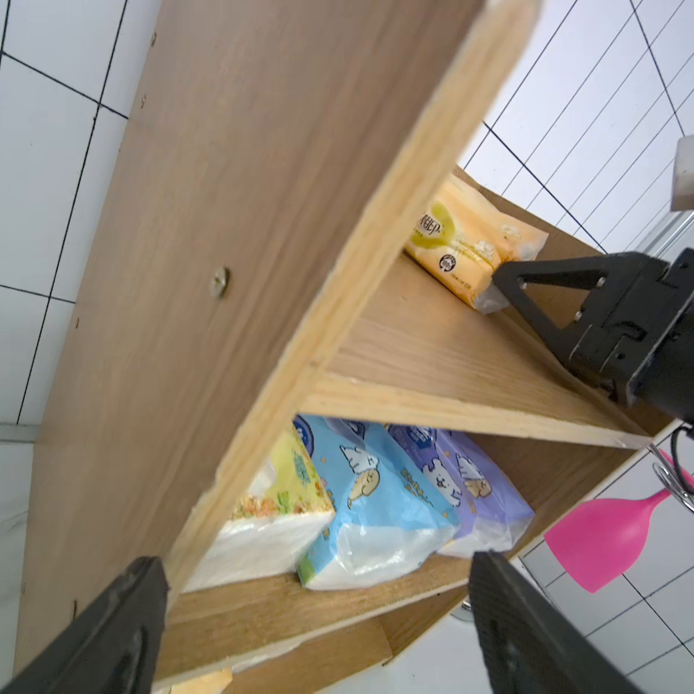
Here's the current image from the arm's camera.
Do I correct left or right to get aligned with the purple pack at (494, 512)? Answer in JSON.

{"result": "right"}

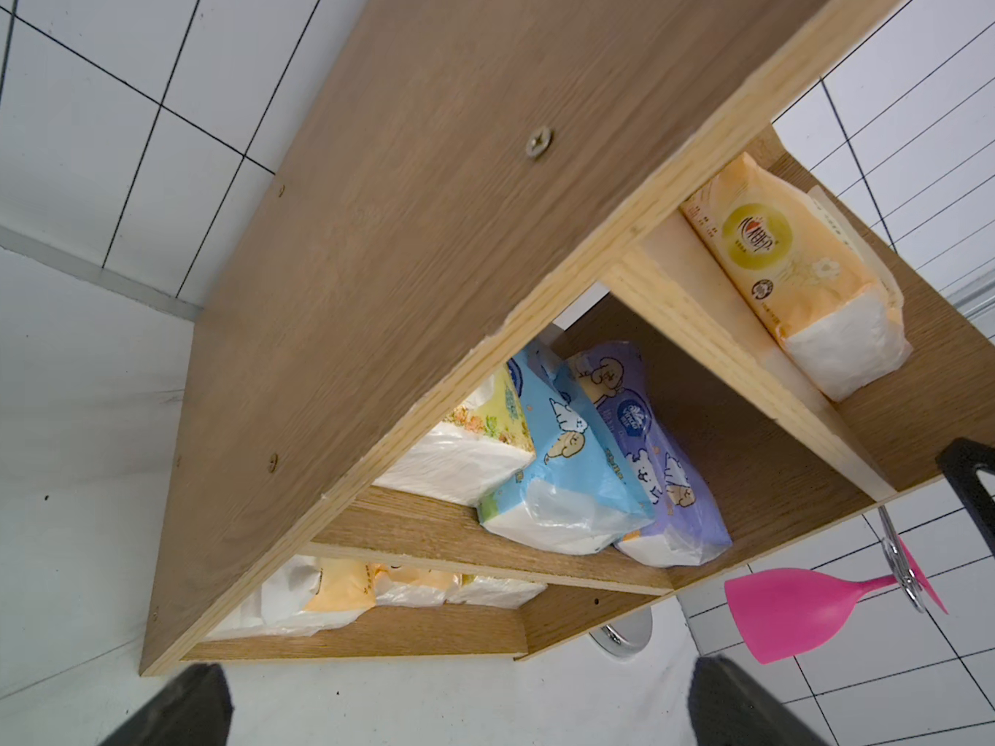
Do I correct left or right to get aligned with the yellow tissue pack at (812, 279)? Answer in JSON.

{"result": "right"}

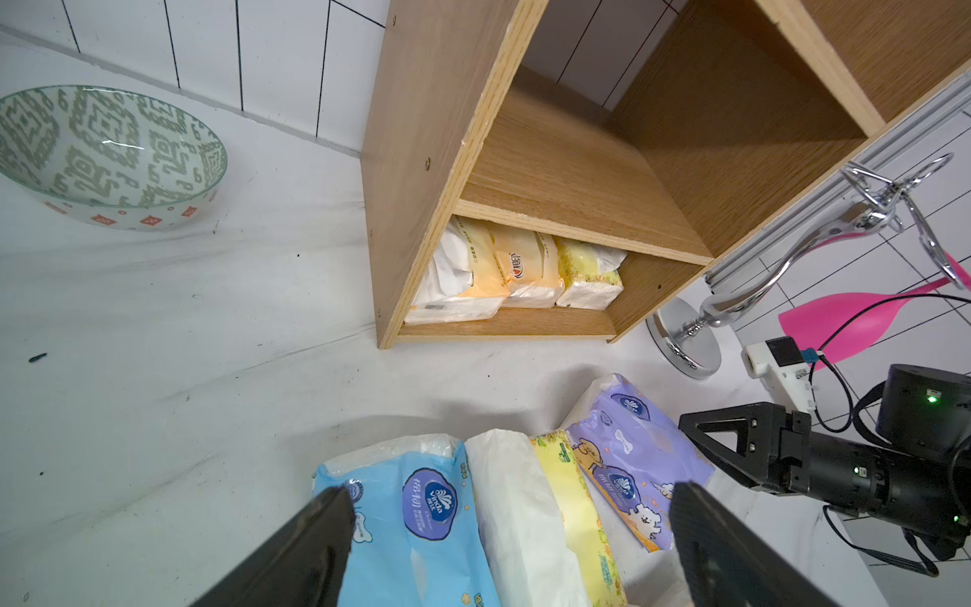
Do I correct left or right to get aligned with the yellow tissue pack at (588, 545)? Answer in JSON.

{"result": "right"}

